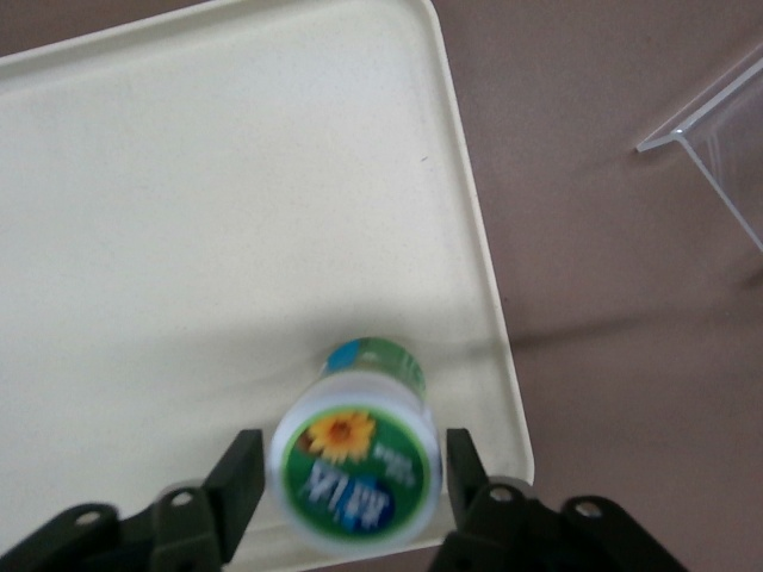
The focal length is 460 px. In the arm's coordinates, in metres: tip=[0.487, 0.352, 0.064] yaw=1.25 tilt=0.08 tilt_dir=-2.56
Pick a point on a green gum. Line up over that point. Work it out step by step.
Green gum: at (357, 471)
Going straight down, the gripper lands at: (357, 444)
Error right in the picture ≈ 0.003 m
Error up in the picture ≈ 0.001 m
Picture right, in the arm's axes = (cos(yaw), sin(yaw)) = (cos(1.25), sin(1.25)) = (0.315, 0.949)
Picture up, in the arm's axes = (-sin(yaw), cos(yaw)) = (-0.949, 0.315)
Move = error right × picture right + error up × picture up = 0.003 × (0.315, 0.949) + 0.001 × (-0.949, 0.315) = (0.000, 0.003) m
New position = tip + move = (0.487, 0.352) + (0.000, 0.003) = (0.487, 0.355) m
Distance to move = √(0.000² + 0.003²) = 0.003 m
Lined up before the move (within 0.02 m)? 0.003 < 0.02, so yes
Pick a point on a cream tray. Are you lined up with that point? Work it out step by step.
Cream tray: at (239, 178)
Going straight down, the gripper lands at: (357, 444)
Error right in the picture ≈ -0.063 m
Error up in the picture ≈ 0.101 m
Picture right, in the arm's axes = (cos(yaw), sin(yaw)) = (cos(1.25), sin(1.25)) = (0.315, 0.949)
Picture up, in the arm's axes = (-sin(yaw), cos(yaw)) = (-0.949, 0.315)
Move = error right × picture right + error up × picture up = -0.063 × (0.315, 0.949) + 0.101 × (-0.949, 0.315) = (-0.116, -0.028) m
New position = tip + move = (0.487, 0.352) + (-0.116, -0.028) = (0.371, 0.324) m
Distance to move = √((-0.116)² + (-0.028)²) = 0.119 m
Lined up (within 0.02 m)? 0.119 ≥ 0.02, so no
